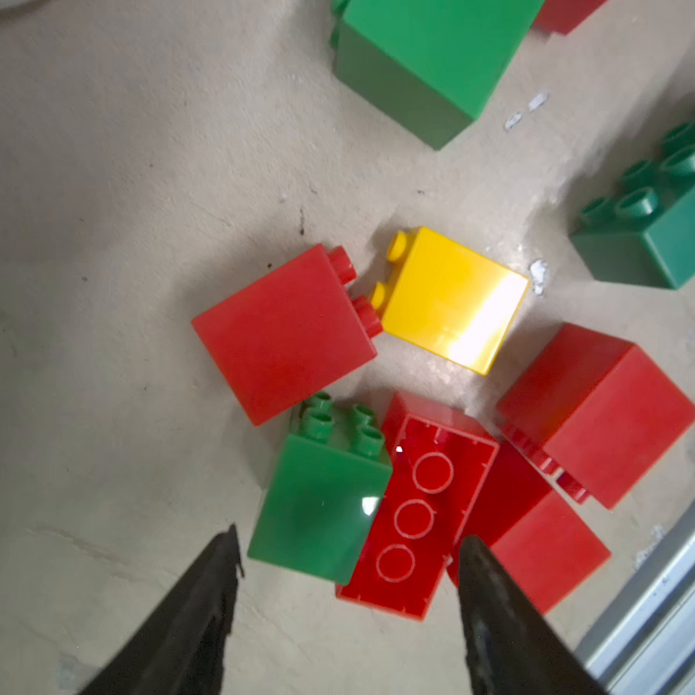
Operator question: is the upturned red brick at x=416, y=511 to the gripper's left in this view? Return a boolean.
false
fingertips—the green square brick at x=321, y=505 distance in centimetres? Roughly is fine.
approx. 2 centimetres
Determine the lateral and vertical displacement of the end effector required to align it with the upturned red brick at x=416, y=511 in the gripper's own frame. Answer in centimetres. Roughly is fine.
right: 2 centimetres and down: 2 centimetres
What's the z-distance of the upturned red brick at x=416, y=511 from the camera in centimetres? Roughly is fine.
approx. 13 centimetres
